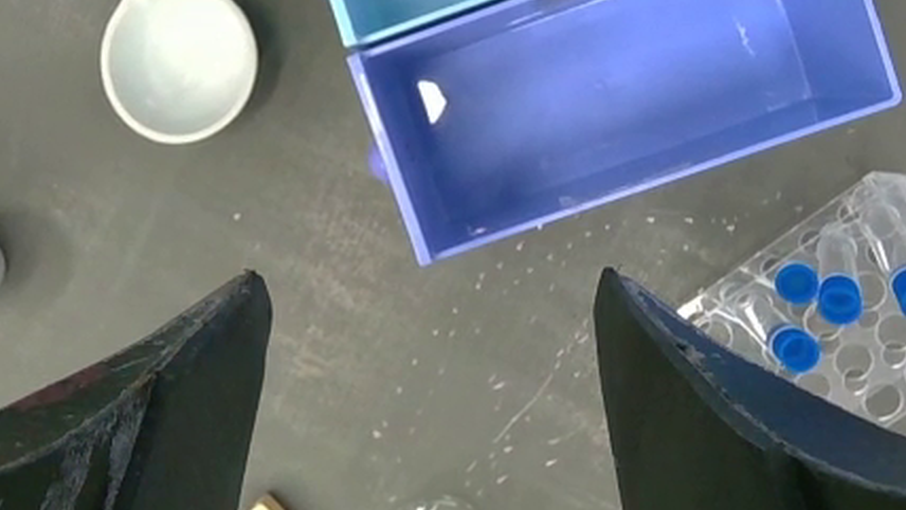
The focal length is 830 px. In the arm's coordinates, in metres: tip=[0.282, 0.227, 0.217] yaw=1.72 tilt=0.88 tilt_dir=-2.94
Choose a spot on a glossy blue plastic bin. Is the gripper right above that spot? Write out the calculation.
Glossy blue plastic bin: pixel (729, 43)
Where the gripper would land: (462, 244)
Offset right in the image ~ 0.106 m
Offset up in the image ~ 0.078 m
Image right, in the arm's axes = (cos(yaw), sin(yaw)) = (cos(1.72), sin(1.72)) = (-0.149, 0.989)
Image up, in the arm's axes = (-sin(yaw), cos(yaw)) = (-0.989, -0.149)
Move = offset right * image right + offset up * image up = 0.106 * (-0.149, 0.989) + 0.078 * (-0.989, -0.149) = (-0.093, 0.093) m
New position = tip + move = (0.282, 0.227) + (-0.093, 0.093) = (0.189, 0.320) m
Length of the move = sqrt((-0.093)**2 + 0.093**2) = 0.132 m
Lined up (within 0.02 m)? 0.132 >= 0.02, so no
